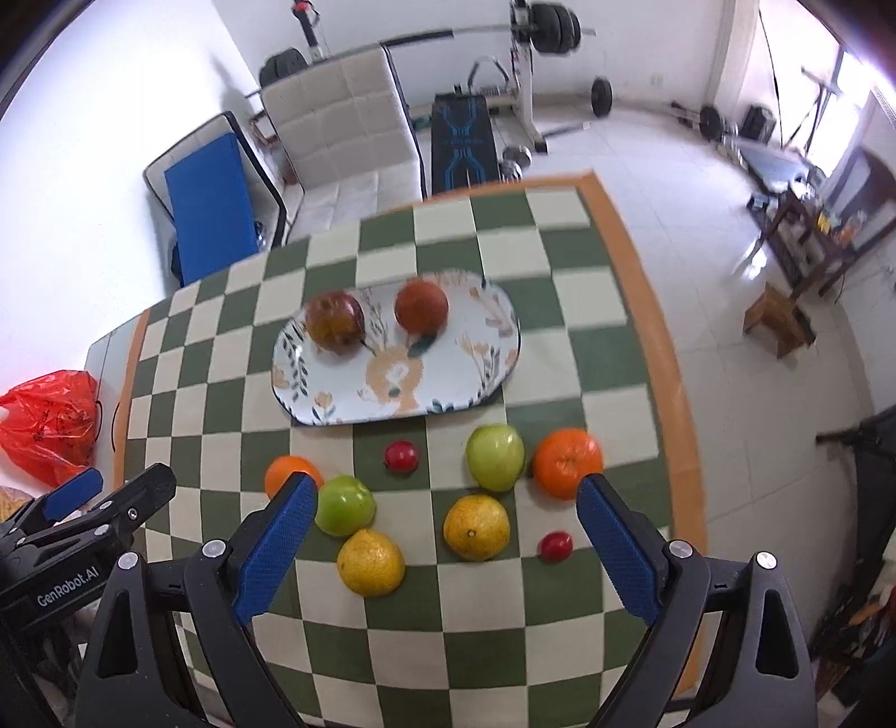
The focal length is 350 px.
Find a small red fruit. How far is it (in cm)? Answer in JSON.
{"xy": [402, 455], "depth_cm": 31.6}
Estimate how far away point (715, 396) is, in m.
0.966
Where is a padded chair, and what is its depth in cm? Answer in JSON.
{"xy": [341, 129], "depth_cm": 79.9}
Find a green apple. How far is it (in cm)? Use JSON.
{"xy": [348, 507], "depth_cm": 28.7}
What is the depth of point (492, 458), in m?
0.280
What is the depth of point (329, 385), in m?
0.369
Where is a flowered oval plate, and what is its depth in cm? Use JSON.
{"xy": [448, 386], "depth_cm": 34.6}
